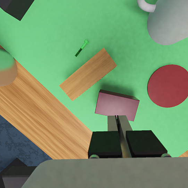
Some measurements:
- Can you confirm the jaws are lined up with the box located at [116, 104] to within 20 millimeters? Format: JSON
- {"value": true}
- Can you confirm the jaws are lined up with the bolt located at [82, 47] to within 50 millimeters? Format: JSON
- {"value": false}
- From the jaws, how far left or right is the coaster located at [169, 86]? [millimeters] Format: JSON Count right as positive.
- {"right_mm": 116}
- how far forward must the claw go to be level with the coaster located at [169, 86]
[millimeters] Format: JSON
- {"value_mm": 97}
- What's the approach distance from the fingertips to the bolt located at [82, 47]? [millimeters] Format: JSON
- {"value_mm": 98}
